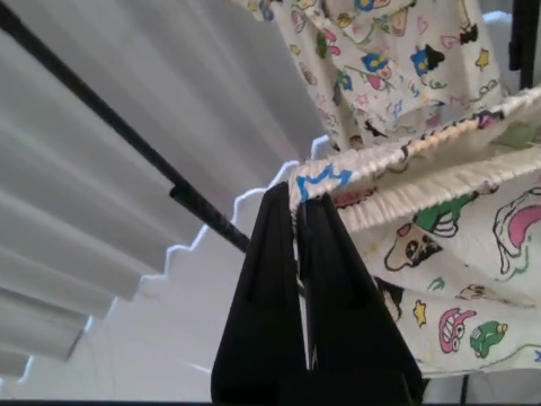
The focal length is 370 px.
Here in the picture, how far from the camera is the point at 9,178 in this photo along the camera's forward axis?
105.3 cm

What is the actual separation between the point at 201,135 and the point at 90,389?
3.524ft

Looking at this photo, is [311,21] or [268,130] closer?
[311,21]

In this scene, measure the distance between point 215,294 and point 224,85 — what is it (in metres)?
0.756

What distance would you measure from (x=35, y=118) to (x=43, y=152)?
0.109 m

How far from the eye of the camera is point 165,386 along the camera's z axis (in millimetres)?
1264

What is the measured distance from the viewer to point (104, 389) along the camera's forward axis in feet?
4.493

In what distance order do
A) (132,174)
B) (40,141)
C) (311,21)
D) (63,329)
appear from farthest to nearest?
1. (63,329)
2. (132,174)
3. (40,141)
4. (311,21)

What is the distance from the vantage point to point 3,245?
3.786 ft

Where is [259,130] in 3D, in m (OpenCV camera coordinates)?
(-0.038, -0.269, 1.360)

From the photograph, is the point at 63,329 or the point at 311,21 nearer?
the point at 311,21

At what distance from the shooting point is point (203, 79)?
1157 mm

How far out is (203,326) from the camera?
1.325m

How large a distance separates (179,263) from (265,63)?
2.840 ft

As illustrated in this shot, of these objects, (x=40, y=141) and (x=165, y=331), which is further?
(x=165, y=331)

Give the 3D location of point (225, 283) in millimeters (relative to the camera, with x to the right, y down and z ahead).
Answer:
(-167, 306, 1379)

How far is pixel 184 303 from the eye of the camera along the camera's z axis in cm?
141.3

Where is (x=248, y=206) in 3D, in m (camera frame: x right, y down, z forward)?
(-0.090, 0.017, 1.531)

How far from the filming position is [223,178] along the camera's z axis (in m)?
1.454

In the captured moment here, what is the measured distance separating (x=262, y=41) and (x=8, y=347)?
147.9 cm

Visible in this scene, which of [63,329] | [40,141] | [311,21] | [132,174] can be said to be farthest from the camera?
[63,329]

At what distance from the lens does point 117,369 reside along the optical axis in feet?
4.562

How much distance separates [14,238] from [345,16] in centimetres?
119.7
